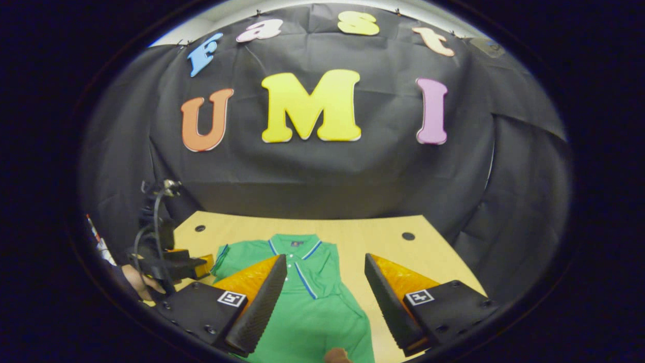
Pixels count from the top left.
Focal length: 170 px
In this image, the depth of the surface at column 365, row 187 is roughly 23.8 inches.
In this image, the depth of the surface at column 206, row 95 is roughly 20.6 inches.
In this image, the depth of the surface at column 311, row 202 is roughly 25.2 inches.
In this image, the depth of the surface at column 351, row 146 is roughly 22.1 inches.
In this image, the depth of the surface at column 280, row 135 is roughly 22.3 inches.
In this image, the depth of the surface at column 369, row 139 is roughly 21.6 inches.
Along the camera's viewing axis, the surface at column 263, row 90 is 20.9 inches out.
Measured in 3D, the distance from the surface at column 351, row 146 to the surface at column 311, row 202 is 11.1 inches.
